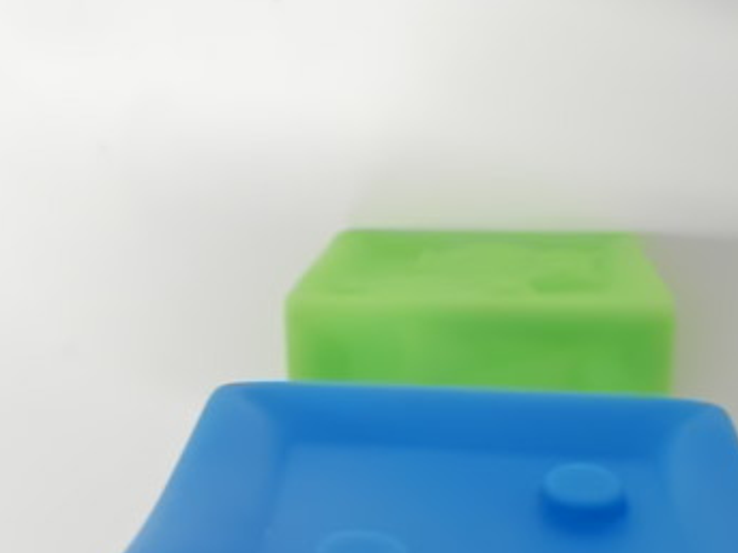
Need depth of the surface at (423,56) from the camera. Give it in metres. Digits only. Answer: 0.191
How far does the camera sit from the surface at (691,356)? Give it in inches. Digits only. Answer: 7.7
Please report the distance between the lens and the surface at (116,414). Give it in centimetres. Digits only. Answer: 21.1
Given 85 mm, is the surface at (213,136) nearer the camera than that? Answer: nope
